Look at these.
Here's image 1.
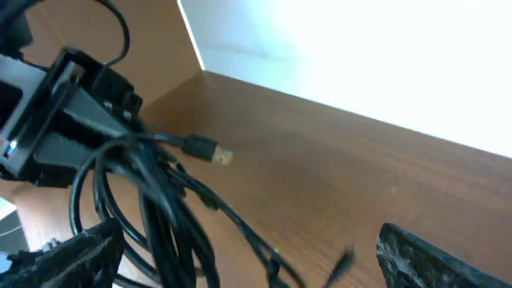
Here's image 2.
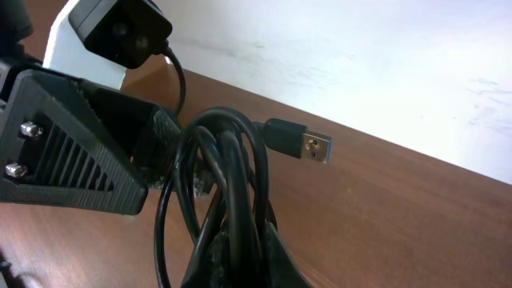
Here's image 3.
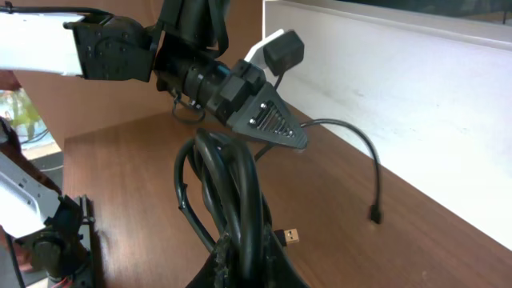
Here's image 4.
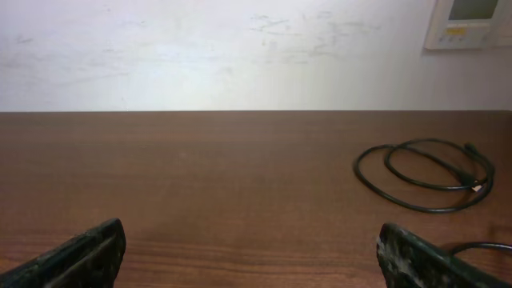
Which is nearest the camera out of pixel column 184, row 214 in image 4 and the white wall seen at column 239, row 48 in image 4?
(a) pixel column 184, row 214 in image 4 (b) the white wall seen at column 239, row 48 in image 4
a
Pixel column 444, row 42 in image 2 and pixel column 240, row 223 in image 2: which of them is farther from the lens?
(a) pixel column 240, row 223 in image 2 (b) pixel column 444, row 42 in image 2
b
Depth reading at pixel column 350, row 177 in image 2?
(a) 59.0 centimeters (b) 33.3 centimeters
a
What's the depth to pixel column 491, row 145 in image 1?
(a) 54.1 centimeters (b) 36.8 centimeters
a
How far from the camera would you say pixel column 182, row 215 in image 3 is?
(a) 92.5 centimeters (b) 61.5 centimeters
b
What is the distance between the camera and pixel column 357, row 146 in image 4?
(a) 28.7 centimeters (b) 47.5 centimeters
b
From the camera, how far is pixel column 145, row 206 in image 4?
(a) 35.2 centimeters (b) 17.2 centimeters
a
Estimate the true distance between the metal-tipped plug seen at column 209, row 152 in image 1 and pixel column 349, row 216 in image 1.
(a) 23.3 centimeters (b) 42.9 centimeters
b
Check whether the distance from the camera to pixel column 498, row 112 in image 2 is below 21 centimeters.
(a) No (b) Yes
a
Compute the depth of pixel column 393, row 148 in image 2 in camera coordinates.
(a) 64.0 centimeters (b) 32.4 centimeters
a
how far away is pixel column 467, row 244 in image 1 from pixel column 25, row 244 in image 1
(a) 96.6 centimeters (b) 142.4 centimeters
a
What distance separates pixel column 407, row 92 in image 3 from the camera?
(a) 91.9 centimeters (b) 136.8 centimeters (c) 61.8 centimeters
c
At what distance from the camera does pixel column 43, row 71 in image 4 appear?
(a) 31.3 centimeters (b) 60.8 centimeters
b
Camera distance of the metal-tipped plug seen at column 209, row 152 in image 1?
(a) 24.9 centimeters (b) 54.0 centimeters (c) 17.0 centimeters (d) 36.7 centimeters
c
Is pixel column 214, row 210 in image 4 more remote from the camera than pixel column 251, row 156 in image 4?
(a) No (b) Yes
a
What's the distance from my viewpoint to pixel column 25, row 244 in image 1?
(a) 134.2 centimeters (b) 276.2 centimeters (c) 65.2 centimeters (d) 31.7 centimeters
c
